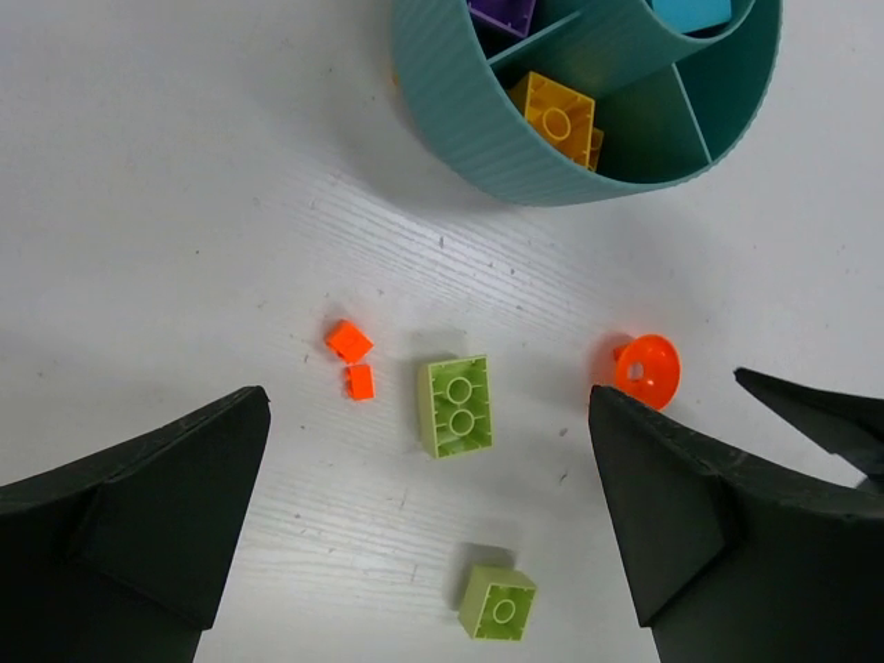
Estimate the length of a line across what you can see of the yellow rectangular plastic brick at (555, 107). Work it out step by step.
True size: about 3.5 cm
Opposite edges: (522, 81), (590, 136)
Apparent size = sqrt((590 - 522)^2 + (136 - 81)^2) = 87 px
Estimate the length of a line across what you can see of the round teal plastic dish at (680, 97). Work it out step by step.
True size: about 14.9 cm
Opposite edges: (406, 102), (760, 102)
Apparent size = 760 - 406 = 354 px
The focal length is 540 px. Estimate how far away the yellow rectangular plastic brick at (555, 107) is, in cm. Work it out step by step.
Depth = focal length * true size / apparent size = 540 * 3.5 / 87 = 21.7 cm
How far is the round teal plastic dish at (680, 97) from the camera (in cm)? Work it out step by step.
Depth = focal length * true size / apparent size = 540 * 14.9 / 354 = 22.7 cm
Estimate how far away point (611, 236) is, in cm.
31.6
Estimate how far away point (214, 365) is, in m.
0.239
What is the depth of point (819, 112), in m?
0.376
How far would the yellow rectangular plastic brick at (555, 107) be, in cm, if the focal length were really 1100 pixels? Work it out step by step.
Depth = focal length * true size / apparent size = 1100 * 3.5 / 87 = 44.3 cm
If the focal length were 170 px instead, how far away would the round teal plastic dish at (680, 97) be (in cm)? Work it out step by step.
Depth = focal length * true size / apparent size = 170 * 14.9 / 354 = 7.2 cm
